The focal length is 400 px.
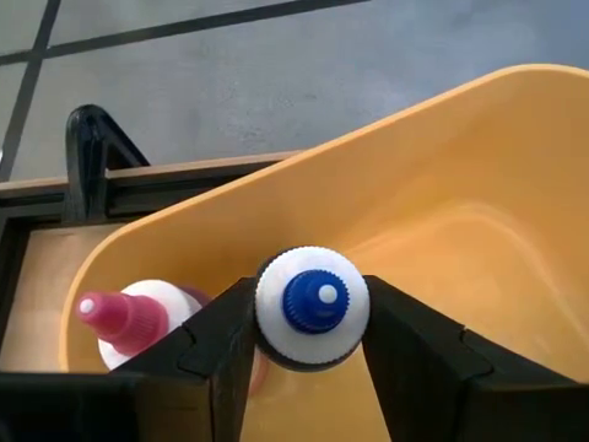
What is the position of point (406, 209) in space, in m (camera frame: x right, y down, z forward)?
(0.055, -0.006, 0.202)

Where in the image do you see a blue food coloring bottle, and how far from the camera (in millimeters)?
(312, 306), 86 millimeters

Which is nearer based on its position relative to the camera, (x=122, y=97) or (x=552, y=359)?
(x=552, y=359)

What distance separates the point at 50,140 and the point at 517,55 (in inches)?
59.65

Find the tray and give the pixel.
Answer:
(477, 210)

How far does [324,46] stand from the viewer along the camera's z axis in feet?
4.39

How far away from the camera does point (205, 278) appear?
0.17 m

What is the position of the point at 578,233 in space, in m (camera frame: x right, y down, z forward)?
(0.123, 0.006, 0.182)

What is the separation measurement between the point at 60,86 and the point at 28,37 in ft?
1.24

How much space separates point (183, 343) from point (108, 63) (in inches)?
63.80

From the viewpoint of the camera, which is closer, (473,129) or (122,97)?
(473,129)

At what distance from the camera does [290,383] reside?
0.610 feet

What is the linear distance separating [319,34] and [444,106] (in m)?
1.34

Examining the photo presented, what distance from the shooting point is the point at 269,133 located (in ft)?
3.94

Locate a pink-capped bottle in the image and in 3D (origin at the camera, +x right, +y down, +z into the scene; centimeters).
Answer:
[129, 316], at (-3.6, 2.1, 8.4)

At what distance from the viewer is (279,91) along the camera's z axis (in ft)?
4.16

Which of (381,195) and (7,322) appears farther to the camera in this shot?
(7,322)

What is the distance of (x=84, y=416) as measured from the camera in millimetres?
33

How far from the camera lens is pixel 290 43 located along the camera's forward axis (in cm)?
135.6

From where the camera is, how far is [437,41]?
1304 mm

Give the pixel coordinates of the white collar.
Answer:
(277, 319)
